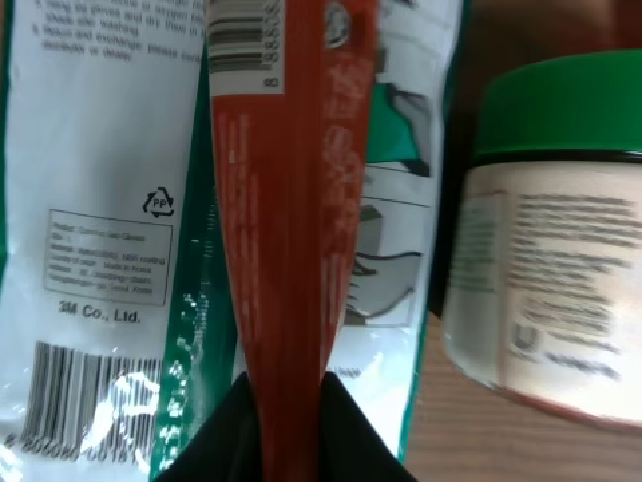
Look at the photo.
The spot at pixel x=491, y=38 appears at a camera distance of 15.2 cm.
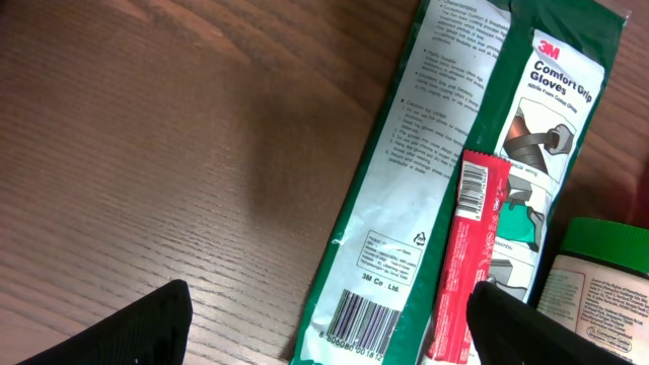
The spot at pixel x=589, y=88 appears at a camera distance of 21.3 cm.
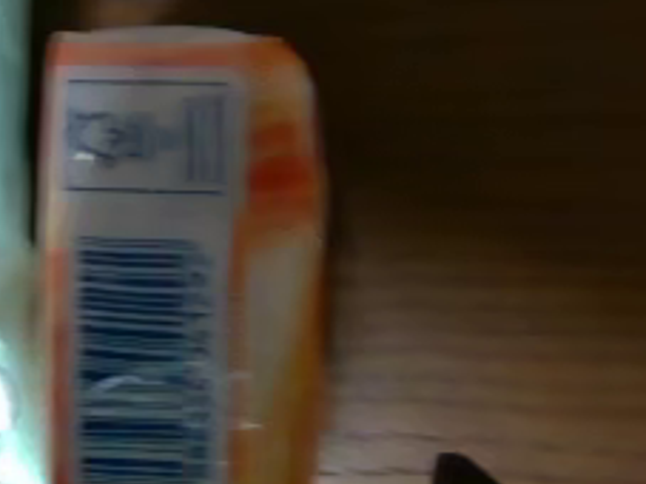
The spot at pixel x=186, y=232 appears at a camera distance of 8.7 cm.
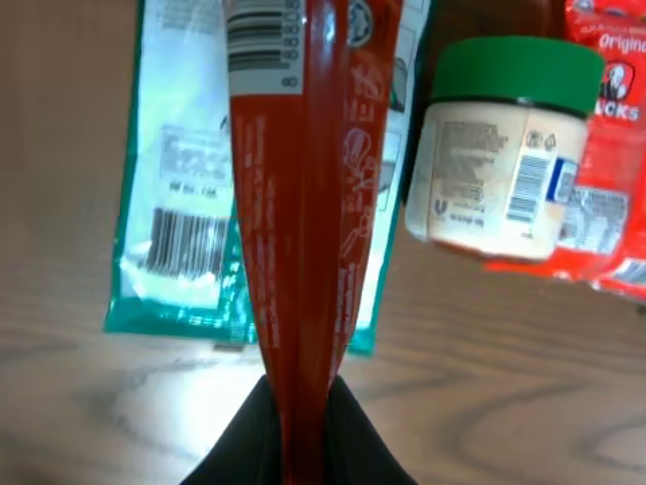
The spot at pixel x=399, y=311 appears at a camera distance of 24.9 cm.
